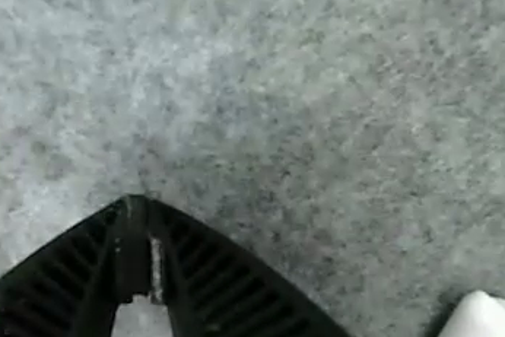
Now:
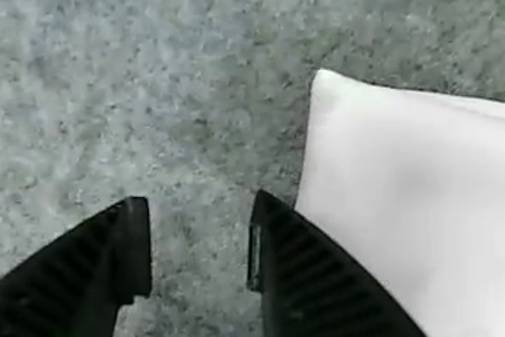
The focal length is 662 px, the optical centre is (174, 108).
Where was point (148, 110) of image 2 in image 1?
[276, 234]
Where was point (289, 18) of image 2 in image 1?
[453, 173]
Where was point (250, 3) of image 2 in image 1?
[418, 150]
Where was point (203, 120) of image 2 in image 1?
[330, 257]
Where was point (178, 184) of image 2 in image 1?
hidden
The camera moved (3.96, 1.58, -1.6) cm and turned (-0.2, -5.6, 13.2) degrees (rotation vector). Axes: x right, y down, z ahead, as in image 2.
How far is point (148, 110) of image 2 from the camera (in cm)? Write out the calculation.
In image 1: (276, 234)
Lens distortion: small
Without the rotation = (276, 234) rotated by (0.2, 5.6, -13.2) degrees = (369, 200)
Shift in x = 369 − 148 = 221 px
Pixels from centre = 369 − 174 = 195 px
Depth = (focal length × move right − pixels from centre × move ahead) / shift = (662 × 3.96 − 195 × (-1.6)) / 221 = (2621.52 − (-312)) / 221 = 2933.52 / 221 = 13.3 cm
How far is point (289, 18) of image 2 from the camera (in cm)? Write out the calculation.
In image 1: (453, 173)
Lens distortion: small
Without the rotation = (453, 173) rotated by (0.2, 5.6, -13.2) degrees = (540, 98)
Shift in x = 540 − 289 = 251 px
Pixels from centre = 540 − 174 = 366 px
Depth = (focal length × move right − pixels from centre × move ahead) / shift = (662 × 3.96 − 366 × (-1.6)) / 251 = (2621.52 − (-585.6)) / 251 = 3207.12 / 251 = 12.8 cm
